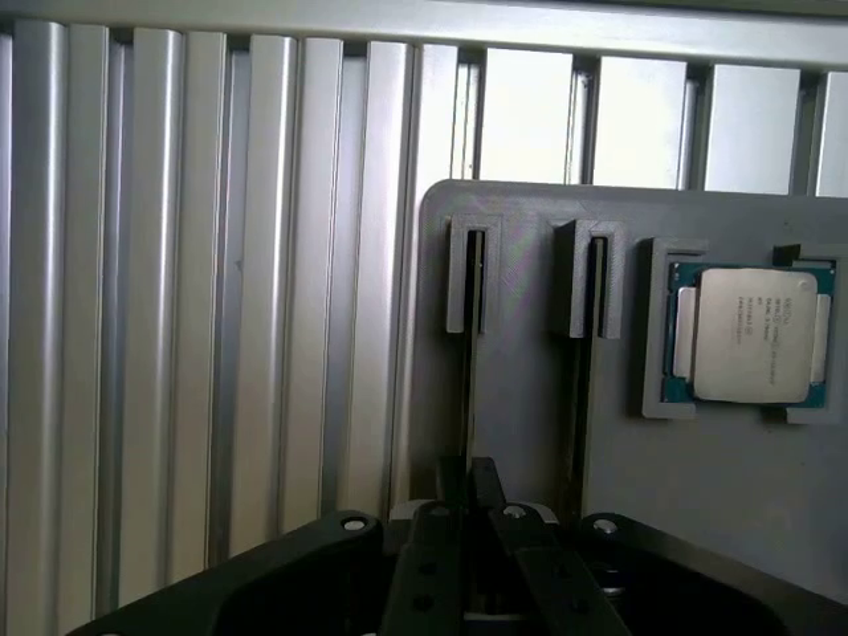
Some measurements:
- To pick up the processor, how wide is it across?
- 5.1 cm
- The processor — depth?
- 16.2 cm
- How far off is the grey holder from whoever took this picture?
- 17.7 cm
